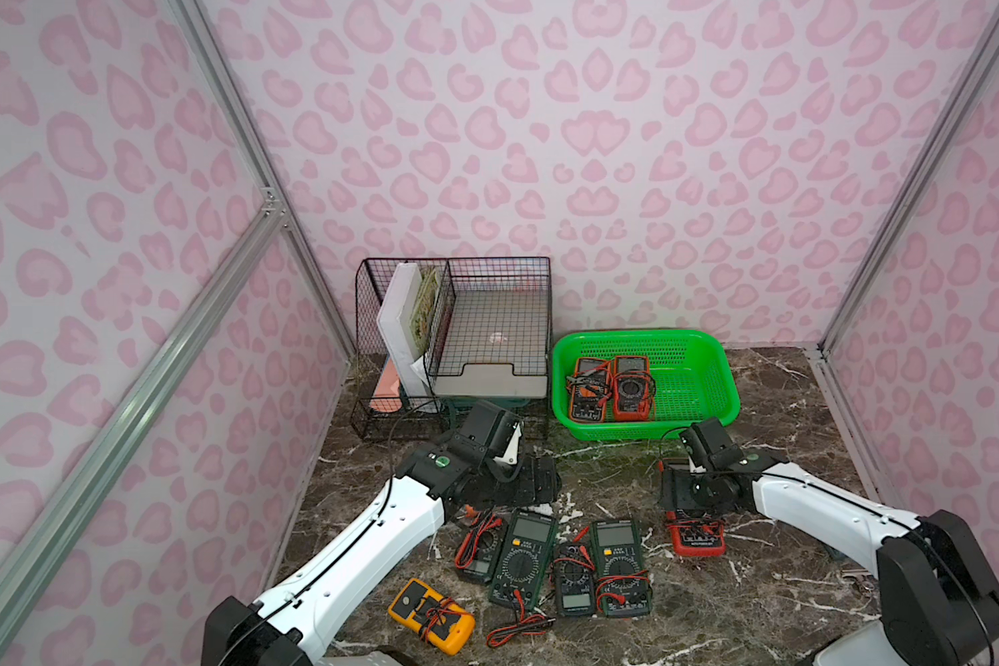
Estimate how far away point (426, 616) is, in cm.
79.8
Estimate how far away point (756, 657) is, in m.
0.80
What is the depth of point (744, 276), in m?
1.12
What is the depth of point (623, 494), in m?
0.98
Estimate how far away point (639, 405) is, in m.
1.03
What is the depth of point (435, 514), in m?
0.53
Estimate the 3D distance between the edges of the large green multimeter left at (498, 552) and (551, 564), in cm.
9.4
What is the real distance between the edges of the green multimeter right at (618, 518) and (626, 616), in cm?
16.7
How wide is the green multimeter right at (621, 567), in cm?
9.1
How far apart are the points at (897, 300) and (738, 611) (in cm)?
71.0
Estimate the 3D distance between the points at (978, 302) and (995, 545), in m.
0.40
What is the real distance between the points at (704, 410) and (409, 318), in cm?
65.4
